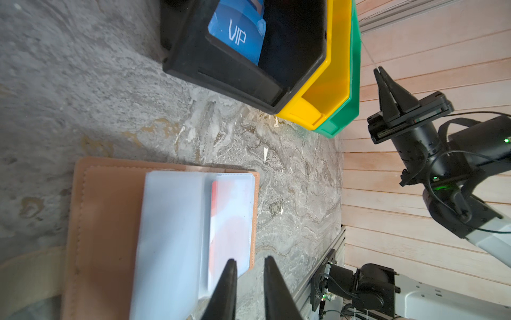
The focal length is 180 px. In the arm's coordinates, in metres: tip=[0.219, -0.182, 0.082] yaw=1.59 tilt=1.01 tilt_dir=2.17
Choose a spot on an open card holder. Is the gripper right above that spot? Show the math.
Open card holder: at (111, 222)
Spot straight below the gripper: (193, 241)
Error right in the picture ≈ -0.044 m
Error up in the picture ≈ 0.021 m
Picture right, in the arm's axes = (cos(yaw), sin(yaw)) = (cos(1.59), sin(1.59)) = (-0.019, 1.000)
Picture up, in the arm's axes = (-sin(yaw), cos(yaw)) = (-1.000, -0.019)
Move = error right · picture right + error up · picture up = -0.044 · (-0.019, 1.000) + 0.021 · (-1.000, -0.019) = (-0.020, -0.044) m
New position = tip + move = (0.219, -0.182) + (-0.020, -0.044) = (0.199, -0.226) m
Distance to move = √((-0.020)² + (-0.044)²) = 0.048 m
Lined up (within 0.02 m)? 0.048 ≥ 0.02, so no
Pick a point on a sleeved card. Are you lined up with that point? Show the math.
Sleeved card: at (229, 227)
Spot straight below the gripper: (193, 241)
Error right in the picture ≈ 0.044 m
Error up in the picture ≈ -0.003 m
Picture right, in the arm's axes = (cos(yaw), sin(yaw)) = (cos(1.59), sin(1.59)) = (-0.019, 1.000)
Picture up, in the arm's axes = (-sin(yaw), cos(yaw)) = (-1.000, -0.019)
Move = error right · picture right + error up · picture up = 0.044 · (-0.019, 1.000) + (-0.003) · (-1.000, -0.019) = (0.002, 0.044) m
New position = tip + move = (0.219, -0.182) + (0.002, 0.044) = (0.221, -0.138) m
Distance to move = √(0.002² + 0.044²) = 0.044 m
Lined up (within 0.02 m)? 0.044 ≥ 0.02, so no
